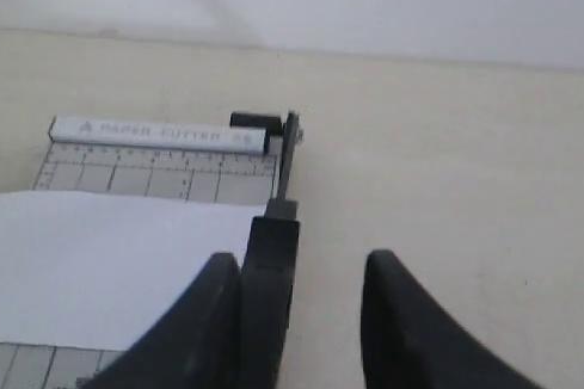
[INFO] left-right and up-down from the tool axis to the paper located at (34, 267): 0.171 metres to the left, 0.141 metres down
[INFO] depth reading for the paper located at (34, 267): 0.384 metres
